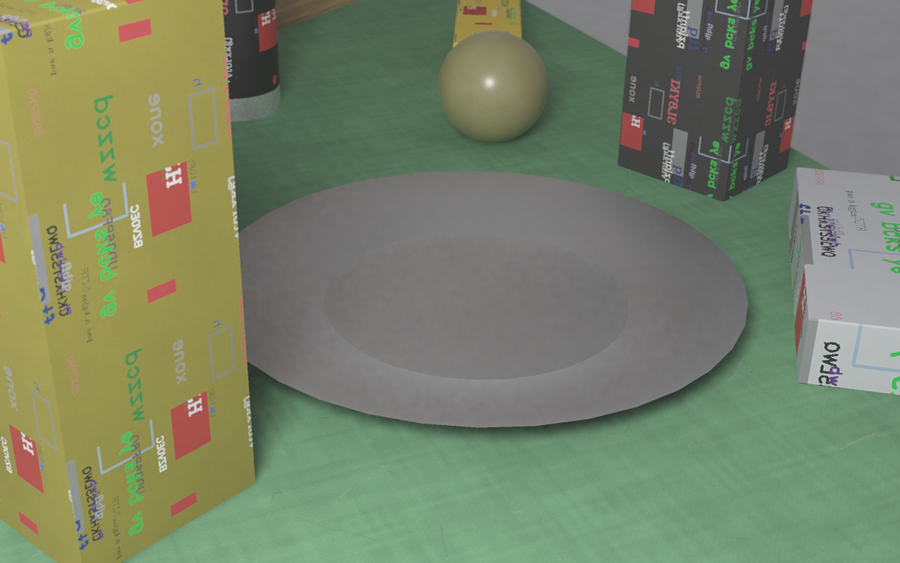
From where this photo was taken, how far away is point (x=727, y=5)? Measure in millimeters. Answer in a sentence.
The z-distance from the camera to point (x=727, y=5) is 654 mm.
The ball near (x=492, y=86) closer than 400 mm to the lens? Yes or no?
no
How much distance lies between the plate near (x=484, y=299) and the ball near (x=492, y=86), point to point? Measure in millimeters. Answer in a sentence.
As the crow flies, the plate near (x=484, y=299) to the ball near (x=492, y=86) is 187 mm.
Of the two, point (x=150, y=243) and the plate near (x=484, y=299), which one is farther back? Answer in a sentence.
Depth comparison of point (x=150, y=243) and the plate near (x=484, y=299): the farther is the plate near (x=484, y=299).
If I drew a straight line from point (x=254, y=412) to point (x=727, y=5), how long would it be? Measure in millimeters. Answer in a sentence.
The direct distance between point (x=254, y=412) and point (x=727, y=5) works out to 331 mm.
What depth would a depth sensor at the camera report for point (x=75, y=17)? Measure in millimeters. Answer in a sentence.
Point (x=75, y=17) appears at a camera distance of 343 mm.
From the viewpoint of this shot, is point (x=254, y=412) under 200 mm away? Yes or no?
no
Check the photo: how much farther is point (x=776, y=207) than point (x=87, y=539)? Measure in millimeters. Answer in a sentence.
From the viewpoint, point (x=776, y=207) is farther than point (x=87, y=539) by approximately 284 mm.
